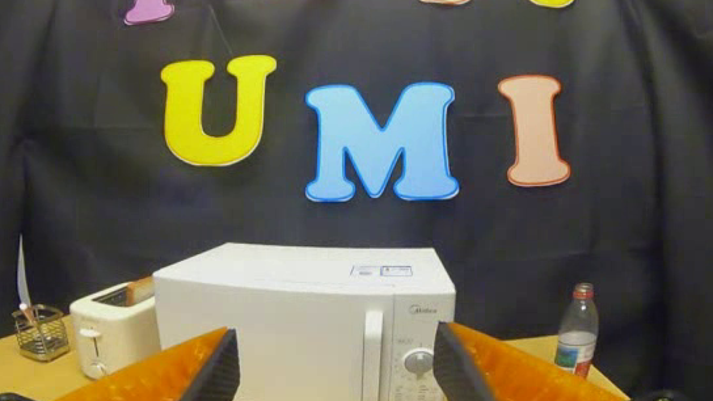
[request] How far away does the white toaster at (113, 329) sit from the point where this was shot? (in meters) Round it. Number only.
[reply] 0.54
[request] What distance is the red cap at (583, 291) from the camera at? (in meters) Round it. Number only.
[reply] 0.53
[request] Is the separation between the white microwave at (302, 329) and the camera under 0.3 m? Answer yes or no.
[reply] no
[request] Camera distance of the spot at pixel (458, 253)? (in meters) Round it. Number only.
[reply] 0.93
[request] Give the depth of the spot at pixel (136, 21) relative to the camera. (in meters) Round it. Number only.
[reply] 1.00
